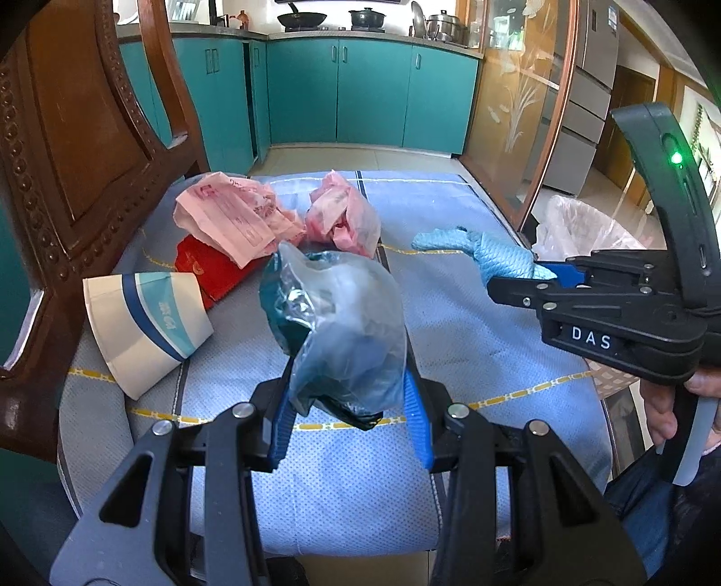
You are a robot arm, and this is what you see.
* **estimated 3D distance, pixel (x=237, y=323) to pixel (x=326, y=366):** 13.9 cm
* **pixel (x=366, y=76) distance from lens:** 125.9 cm
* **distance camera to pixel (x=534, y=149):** 87.8 cm
